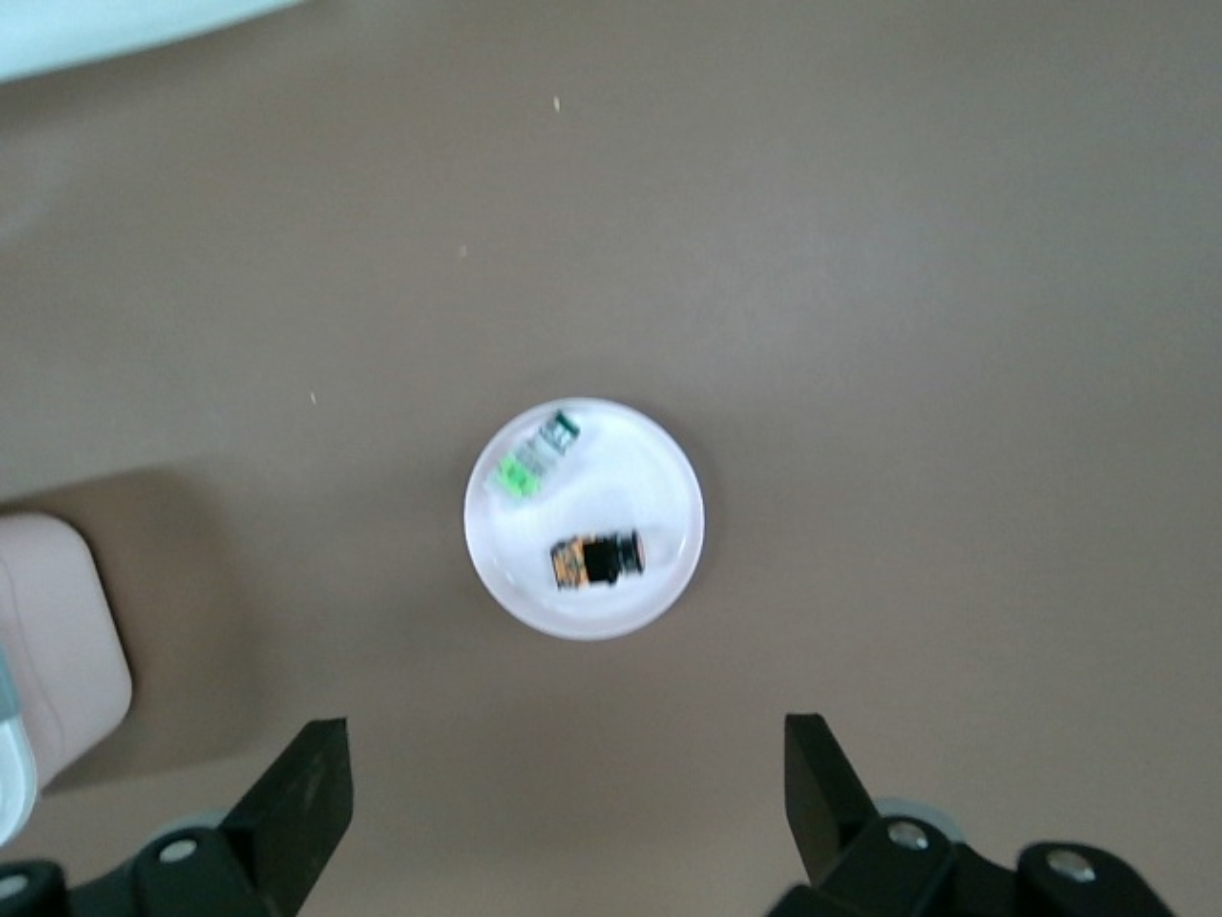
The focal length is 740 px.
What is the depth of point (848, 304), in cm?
54.8
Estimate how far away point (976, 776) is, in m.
0.585
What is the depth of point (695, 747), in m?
0.599
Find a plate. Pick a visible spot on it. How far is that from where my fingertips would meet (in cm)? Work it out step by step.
Where the fingertips would meet: pixel (567, 730), depth ≈ 16.4 cm
Plate: pixel (625, 478), depth ≈ 57.4 cm
Ahead = object depth - fingertip depth = 57.4 - 16.4 = 41.0 cm
Right of the fingertips ≈ 1.8 cm
Down from the fingertips ≈ -4.7 cm
Distance = √(ahead² + right² + down²) = √(41.0² + 1.8² + (-4.7)²) = 41.3 cm
